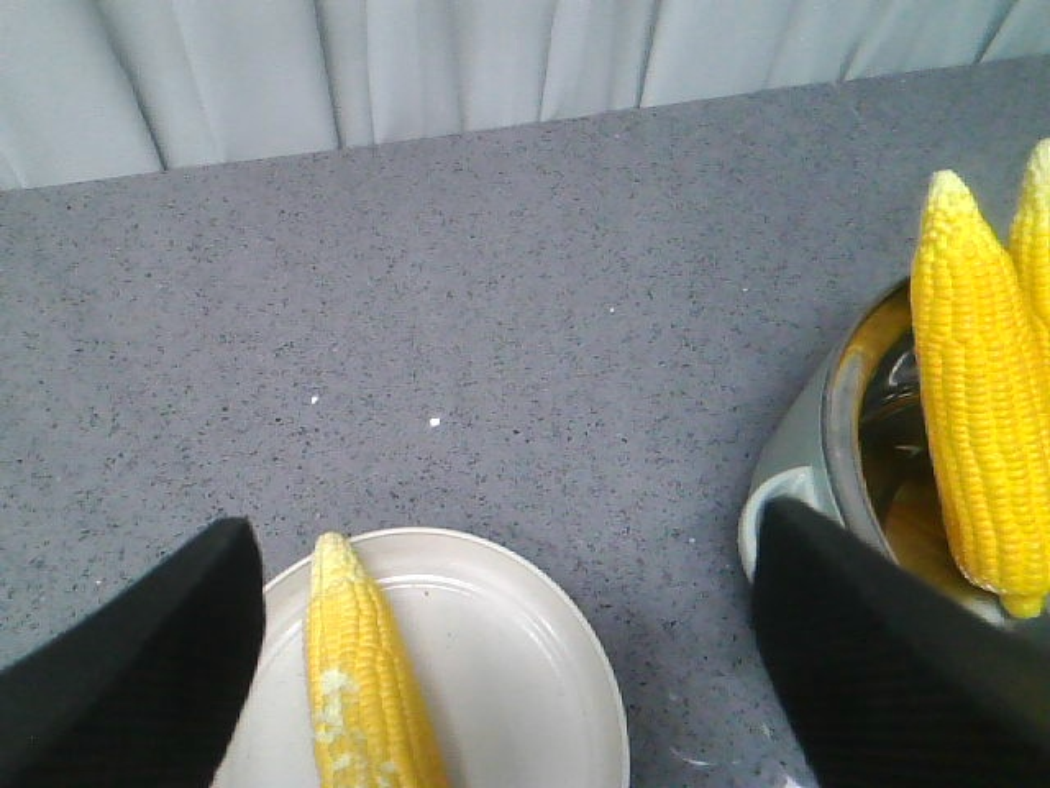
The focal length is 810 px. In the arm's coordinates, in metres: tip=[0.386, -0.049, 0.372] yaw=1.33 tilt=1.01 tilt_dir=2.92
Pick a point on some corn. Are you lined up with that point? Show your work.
Corn: pixel (373, 734)
Where the gripper would land if lowered vertically: below the picture
Offset right in the picture: about -0.052 m
Offset up in the picture: about 0.026 m
Picture right, in the arm's axes = (cos(yaw), sin(yaw)) = (cos(1.33), sin(1.33)) = (0.238, 0.971)
Picture up, in the arm's axes = (-sin(yaw), cos(yaw)) = (-0.971, 0.238)
Move = offset right * picture right + offset up * picture up = -0.052 * (0.238, 0.971) + 0.026 * (-0.971, 0.238) = (-0.038, -0.044) m
New position = tip + move = (0.386, -0.049) + (-0.038, -0.044) = (0.348, -0.093) m
Distance to move = sqrt((-0.038)^2 + (-0.044)^2) = 0.058 m
Lined up (within 0.02 m)? 0.058 >= 0.02, so no
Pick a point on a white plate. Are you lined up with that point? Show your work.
White plate: pixel (512, 665)
Where the gripper would land if lowered vertically: below the picture
Offset right in the picture: about 0.006 m
Offset up in the picture: about 0.064 m
Picture right, in the arm's axes = (cos(yaw), sin(yaw)) = (cos(1.33), sin(1.33)) = (0.238, 0.971)
Picture up, in the arm's axes = (-sin(yaw), cos(yaw)) = (-0.971, 0.238)
Move = offset right * picture right + offset up * picture up = 0.006 * (0.238, 0.971) + 0.064 * (-0.971, 0.238) = (-0.061, 0.021) m
New position = tip + move = (0.386, -0.049) + (-0.061, 0.021) = (0.325, -0.028) m
Distance to move = sqrt((-0.061)^2 + 0.021^2) = 0.065 m
Lined up (within 0.02 m)? 0.065 >= 0.02, so no
